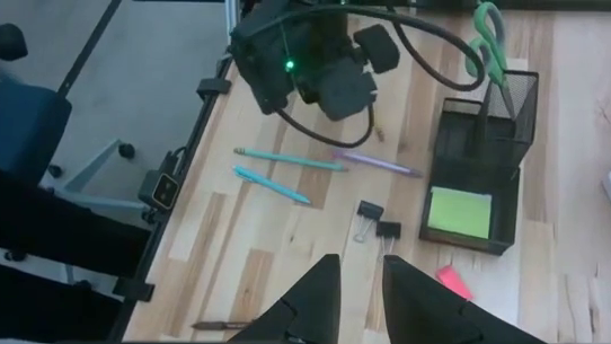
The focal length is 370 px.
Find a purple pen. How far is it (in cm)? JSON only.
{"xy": [350, 156], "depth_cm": 54.8}
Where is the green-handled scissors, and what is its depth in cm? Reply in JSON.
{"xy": [487, 44], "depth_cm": 41.6}
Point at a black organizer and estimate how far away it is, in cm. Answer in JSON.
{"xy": [481, 144], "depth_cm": 48.0}
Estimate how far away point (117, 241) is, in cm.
107.5
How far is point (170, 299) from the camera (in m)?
0.508
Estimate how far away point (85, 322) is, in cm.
99.3
